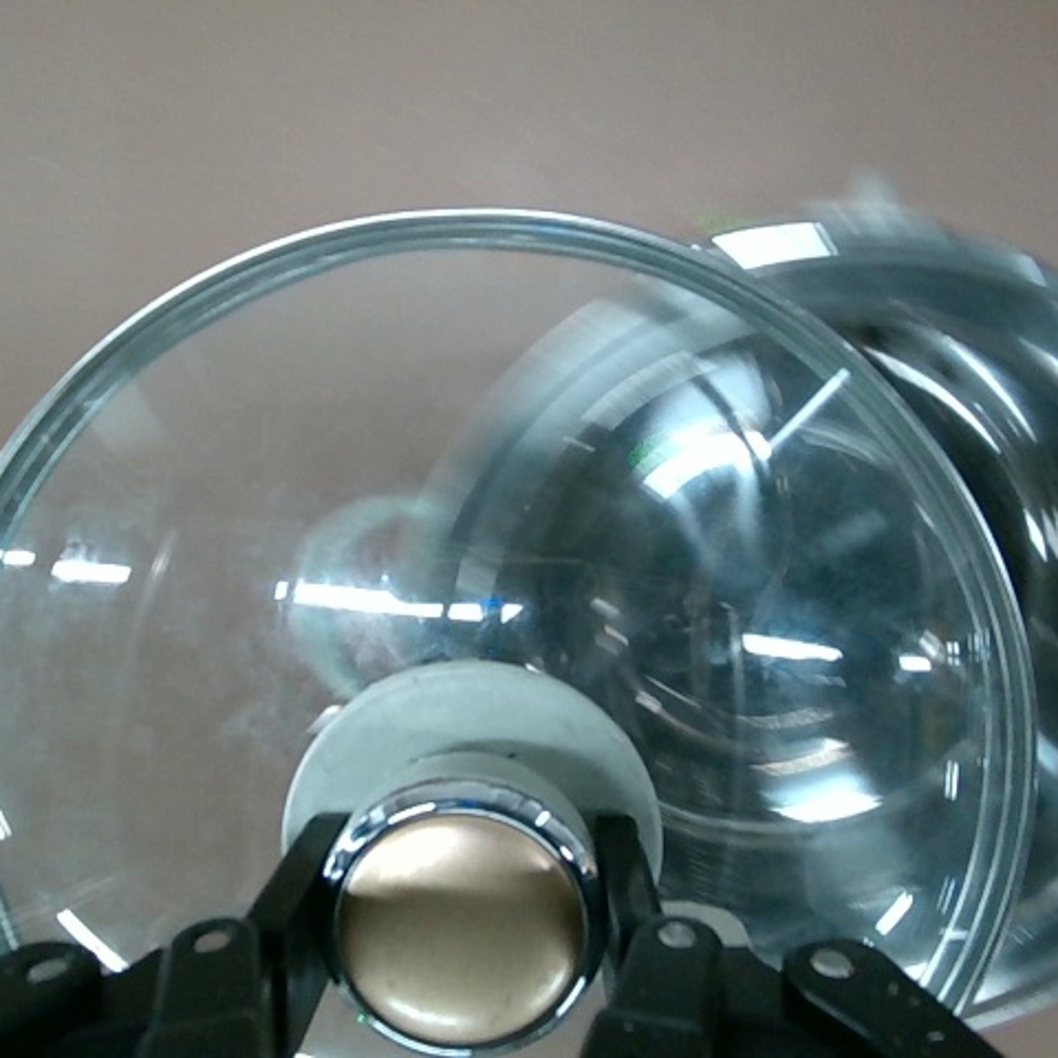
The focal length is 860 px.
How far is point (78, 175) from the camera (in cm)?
36.4
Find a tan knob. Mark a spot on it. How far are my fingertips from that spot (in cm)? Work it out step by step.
Where the fingertips would meet: pixel (469, 861), depth ≈ 16.4 cm
Tan knob: pixel (459, 909), depth ≈ 12.8 cm
Forward = object depth − fingertip depth = 12.8 − 16.4 = -3.6 cm
Right of the fingertips ≈ 0.1 cm
Down from the fingertips ≈ -0.6 cm
Total distance = √(forward² + right² + down²) = √((-3.6)² + 0.1² + (-0.6)²) = 3.7 cm
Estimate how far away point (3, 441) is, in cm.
39.4
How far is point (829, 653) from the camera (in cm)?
20.1
